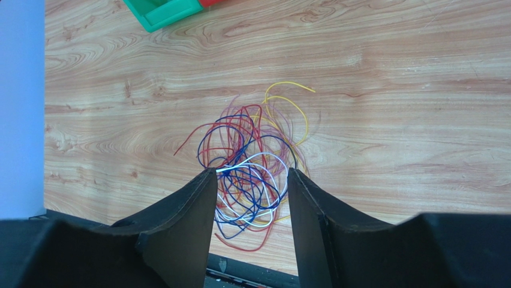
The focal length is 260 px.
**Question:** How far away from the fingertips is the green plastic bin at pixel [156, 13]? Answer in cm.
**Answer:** Approximately 38.6 cm

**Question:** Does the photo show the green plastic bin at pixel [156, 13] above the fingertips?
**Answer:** Yes

